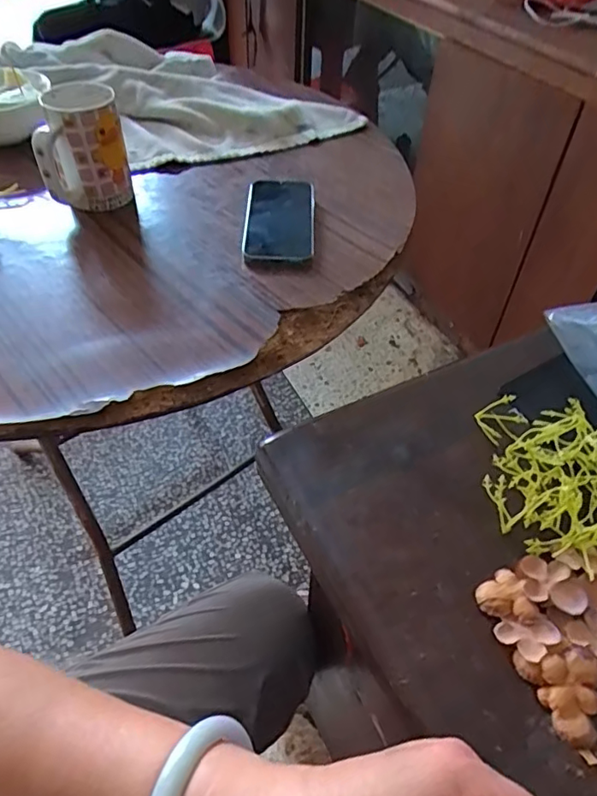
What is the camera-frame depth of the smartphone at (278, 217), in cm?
65.4
